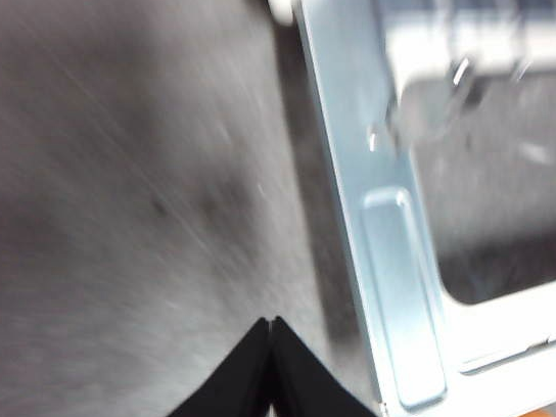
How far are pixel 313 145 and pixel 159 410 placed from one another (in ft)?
0.412

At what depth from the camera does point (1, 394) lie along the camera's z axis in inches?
6.18

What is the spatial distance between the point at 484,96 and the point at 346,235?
14.0 cm

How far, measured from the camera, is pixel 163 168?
187 mm

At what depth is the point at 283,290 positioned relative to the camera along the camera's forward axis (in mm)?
194

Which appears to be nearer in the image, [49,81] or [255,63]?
[49,81]

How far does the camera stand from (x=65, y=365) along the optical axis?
0.165m

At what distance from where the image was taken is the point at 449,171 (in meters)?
0.229

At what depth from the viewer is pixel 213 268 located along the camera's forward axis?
7.34 inches

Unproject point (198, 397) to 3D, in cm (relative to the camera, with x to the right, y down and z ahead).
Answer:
(-1.4, 3.4, 8.3)

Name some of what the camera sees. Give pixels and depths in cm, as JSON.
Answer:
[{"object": "table", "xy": [91, 229], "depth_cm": 17.5}]

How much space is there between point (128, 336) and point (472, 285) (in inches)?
6.16

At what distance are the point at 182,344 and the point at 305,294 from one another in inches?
2.14

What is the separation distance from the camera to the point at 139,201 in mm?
182

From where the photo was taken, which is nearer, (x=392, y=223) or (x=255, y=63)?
(x=392, y=223)

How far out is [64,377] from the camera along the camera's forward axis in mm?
164

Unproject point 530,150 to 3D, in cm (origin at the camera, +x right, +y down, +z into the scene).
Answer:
(13.2, -3.0, 24.6)

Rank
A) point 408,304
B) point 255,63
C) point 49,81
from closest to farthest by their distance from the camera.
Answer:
point 408,304 → point 49,81 → point 255,63
